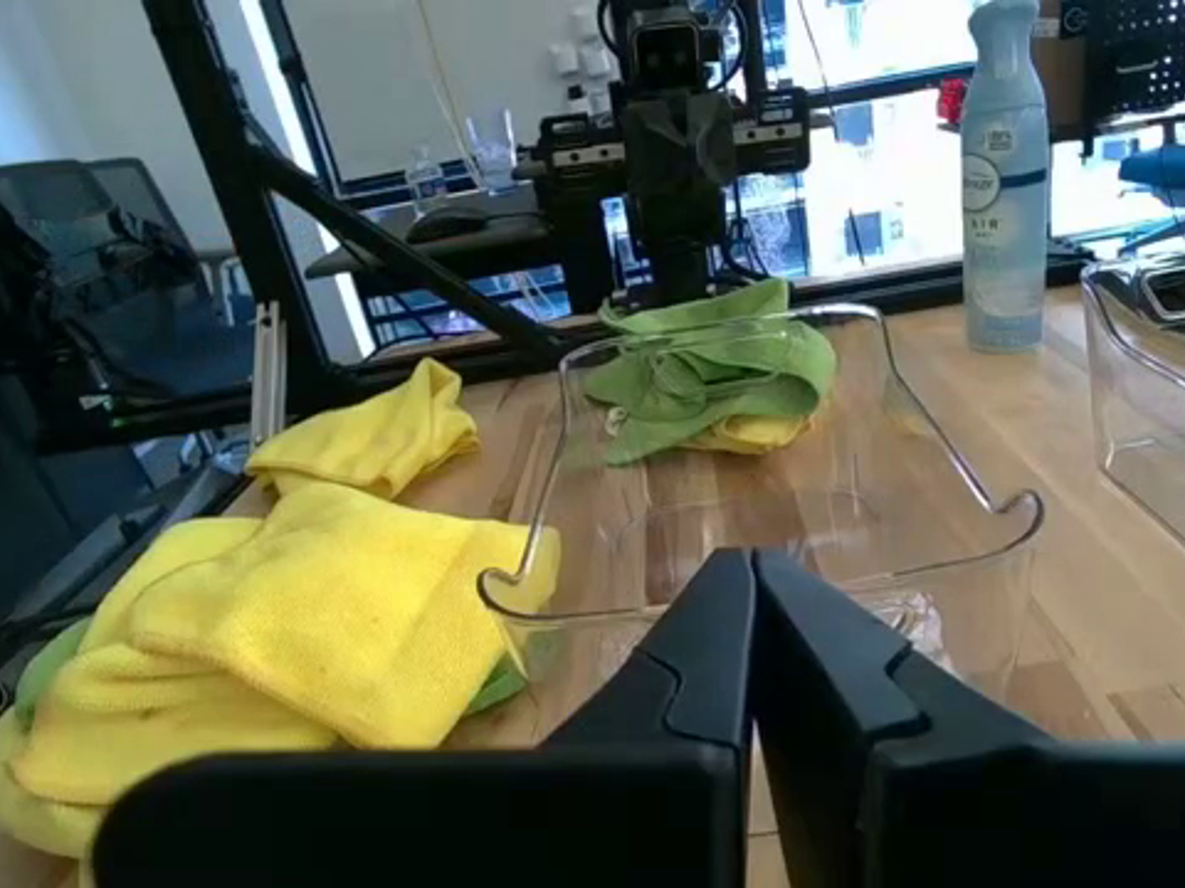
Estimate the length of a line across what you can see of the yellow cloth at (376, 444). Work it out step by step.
Real span ≈ 13.6 cm
Opposite edges: (283, 492), (454, 405)
Span in the image = sqrt((454 - 283)^2 + (492 - 405)^2) = 192 px
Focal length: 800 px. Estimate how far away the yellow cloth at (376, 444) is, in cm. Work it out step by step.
Depth = focal length * real span / span in the image = 800 * 13.6 / 192 = 56.7 cm
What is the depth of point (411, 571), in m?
0.36
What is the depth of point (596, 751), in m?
0.04
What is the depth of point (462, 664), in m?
0.34
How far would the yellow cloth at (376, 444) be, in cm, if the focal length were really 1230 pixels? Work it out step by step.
Depth = focal length * real span / span in the image = 1230 * 13.6 / 192 = 87.1 cm
